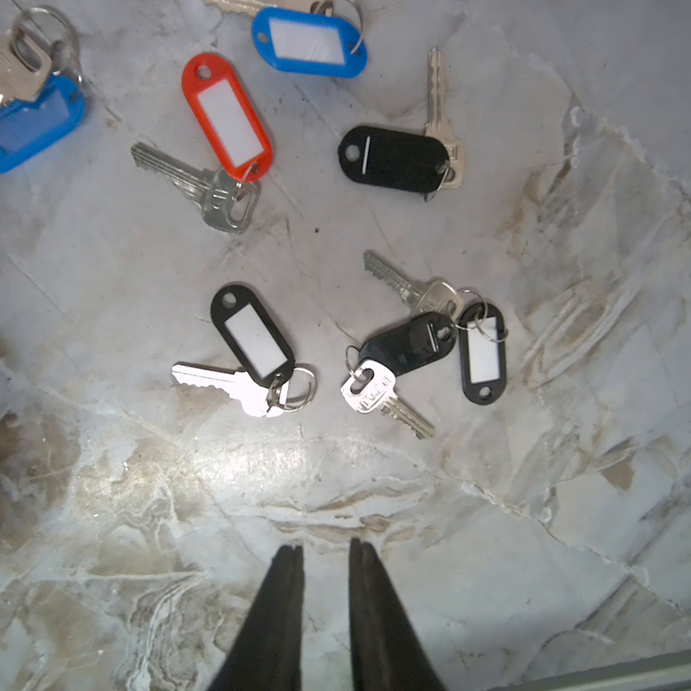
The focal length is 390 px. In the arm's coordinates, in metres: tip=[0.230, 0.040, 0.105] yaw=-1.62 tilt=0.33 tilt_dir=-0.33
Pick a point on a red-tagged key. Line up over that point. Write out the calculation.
Red-tagged key: at (226, 116)
Spot straight below the gripper: (312, 425)
Offset right in the picture: about -0.035 m
Offset up in the picture: about 0.125 m
Picture right, in the arm's axes = (cos(yaw), sin(yaw)) = (cos(-1.62), sin(-1.62)) = (-0.049, -0.999)
Picture up, in the arm's axes = (-sin(yaw), cos(yaw)) = (0.999, -0.049)
Move = offset right * picture right + offset up * picture up = -0.035 * (-0.049, -0.999) + 0.125 * (0.999, -0.049) = (0.127, 0.029) m
Target = tip + move = (0.230, 0.040) + (0.127, 0.029) = (0.357, 0.069) m
Length of the move = sqrt(0.127^2 + 0.029^2) = 0.130 m
Already lined up (within 0.02 m)? 0.130 >= 0.02, so no
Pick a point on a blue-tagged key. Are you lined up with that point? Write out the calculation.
Blue-tagged key: at (310, 44)
Spot straight below the gripper: (312, 425)
Offset right in the picture: about -0.001 m
Offset up in the picture: about 0.148 m
Picture right, in the arm's axes = (cos(yaw), sin(yaw)) = (cos(-1.62), sin(-1.62)) = (-0.049, -0.999)
Picture up, in the arm's axes = (-sin(yaw), cos(yaw)) = (0.999, -0.049)
Move = offset right * picture right + offset up * picture up = -0.001 * (-0.049, -0.999) + 0.148 * (0.999, -0.049) = (0.148, -0.006) m
Target = tip + move = (0.230, 0.040) + (0.148, -0.006) = (0.378, 0.034) m
Length of the move = sqrt(0.148^2 + (-0.006)^2) = 0.148 m
Lined up (within 0.02 m)? 0.148 >= 0.02, so no
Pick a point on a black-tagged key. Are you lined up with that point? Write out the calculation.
Black-tagged key: at (395, 159)
Spot straight below the gripper: (312, 425)
Offset right in the picture: about 0.035 m
Offset up in the picture: about 0.113 m
Picture right, in the arm's axes = (cos(yaw), sin(yaw)) = (cos(-1.62), sin(-1.62)) = (-0.049, -0.999)
Picture up, in the arm's axes = (-sin(yaw), cos(yaw)) = (0.999, -0.049)
Move = offset right * picture right + offset up * picture up = 0.035 * (-0.049, -0.999) + 0.113 * (0.999, -0.049) = (0.111, -0.041) m
Target = tip + move = (0.230, 0.040) + (0.111, -0.041) = (0.341, -0.001) m
Length of the move = sqrt(0.111^2 + (-0.041)^2) = 0.118 m
Lined up (within 0.02 m)? 0.118 >= 0.02, so no
